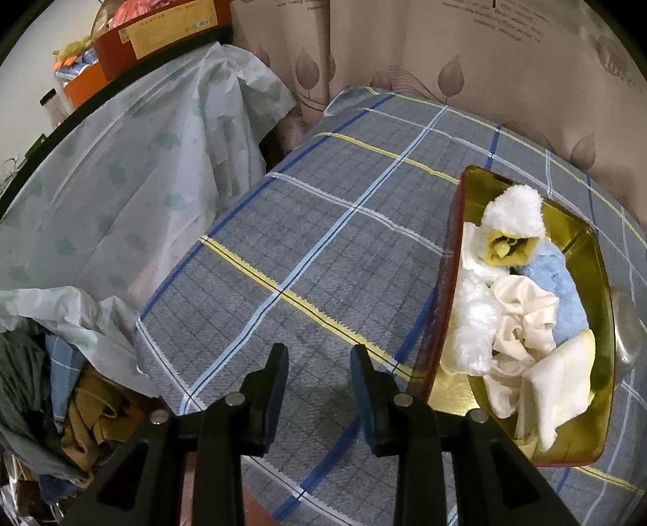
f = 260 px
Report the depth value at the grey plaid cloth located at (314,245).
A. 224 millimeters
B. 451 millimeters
A
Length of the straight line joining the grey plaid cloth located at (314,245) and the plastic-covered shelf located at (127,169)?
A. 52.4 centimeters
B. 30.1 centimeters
A
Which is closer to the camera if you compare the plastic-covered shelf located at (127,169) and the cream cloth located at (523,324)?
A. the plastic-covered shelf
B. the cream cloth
B
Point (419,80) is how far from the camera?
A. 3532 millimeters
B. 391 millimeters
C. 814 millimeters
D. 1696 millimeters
B
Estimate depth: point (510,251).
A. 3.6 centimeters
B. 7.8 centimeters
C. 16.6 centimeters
C
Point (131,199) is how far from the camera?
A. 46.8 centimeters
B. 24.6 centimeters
A
